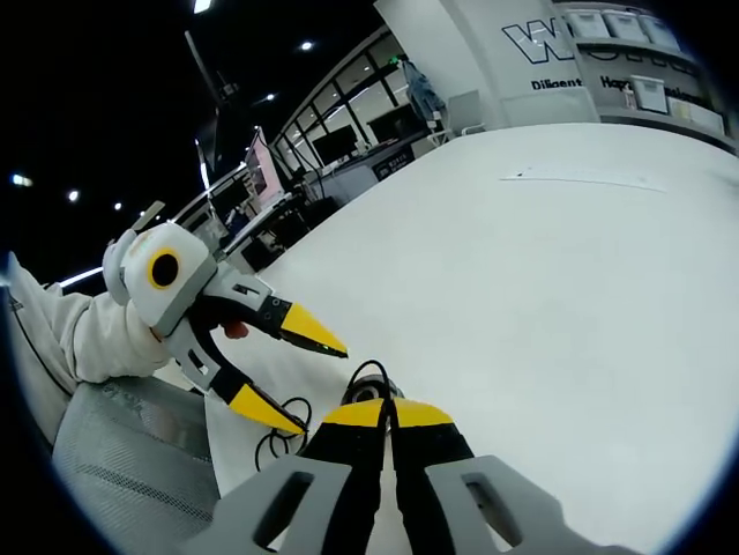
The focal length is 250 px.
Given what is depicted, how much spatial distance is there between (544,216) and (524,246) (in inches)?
2.57

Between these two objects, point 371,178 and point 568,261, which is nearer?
point 568,261

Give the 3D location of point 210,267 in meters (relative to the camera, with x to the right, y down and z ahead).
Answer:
(-0.134, -0.014, 0.161)

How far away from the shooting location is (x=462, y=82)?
4.919 feet

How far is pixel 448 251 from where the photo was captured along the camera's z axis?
266 mm

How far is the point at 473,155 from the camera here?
0.550m

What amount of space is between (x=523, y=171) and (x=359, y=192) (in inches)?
78.68

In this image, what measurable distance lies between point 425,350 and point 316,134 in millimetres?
4994

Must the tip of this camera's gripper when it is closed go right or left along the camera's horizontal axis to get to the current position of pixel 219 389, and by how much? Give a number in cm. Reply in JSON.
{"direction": "left", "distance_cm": 10.9}

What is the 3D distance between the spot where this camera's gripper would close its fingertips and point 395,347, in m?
0.072

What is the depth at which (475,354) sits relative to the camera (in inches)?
6.12

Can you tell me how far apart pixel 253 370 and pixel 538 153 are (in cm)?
64.6

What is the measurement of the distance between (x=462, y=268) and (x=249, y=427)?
0.266m

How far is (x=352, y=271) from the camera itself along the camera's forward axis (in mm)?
339

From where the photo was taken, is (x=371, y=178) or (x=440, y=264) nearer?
(x=440, y=264)

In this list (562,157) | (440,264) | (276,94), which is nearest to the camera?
(440,264)

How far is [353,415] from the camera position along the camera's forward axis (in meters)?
0.086

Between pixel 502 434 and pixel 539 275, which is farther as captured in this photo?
pixel 539 275

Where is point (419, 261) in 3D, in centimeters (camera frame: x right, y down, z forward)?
(4.6, -2.6, 27.9)

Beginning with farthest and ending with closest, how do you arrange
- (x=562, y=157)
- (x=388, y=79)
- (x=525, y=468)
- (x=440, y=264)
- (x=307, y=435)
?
(x=388, y=79) > (x=562, y=157) > (x=440, y=264) > (x=307, y=435) > (x=525, y=468)

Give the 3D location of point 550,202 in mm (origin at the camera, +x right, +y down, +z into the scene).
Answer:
(217, -104, 244)

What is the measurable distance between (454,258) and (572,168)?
0.980 ft

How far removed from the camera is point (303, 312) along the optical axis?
0.159m

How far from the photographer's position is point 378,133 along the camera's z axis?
9.207 feet

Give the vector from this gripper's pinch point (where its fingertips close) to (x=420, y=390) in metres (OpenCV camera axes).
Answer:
(0.024, 0.010, 0.028)

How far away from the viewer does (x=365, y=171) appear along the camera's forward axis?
193.4 centimetres

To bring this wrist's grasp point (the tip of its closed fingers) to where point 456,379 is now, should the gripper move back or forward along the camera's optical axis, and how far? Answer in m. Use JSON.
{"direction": "forward", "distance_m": 0.022}
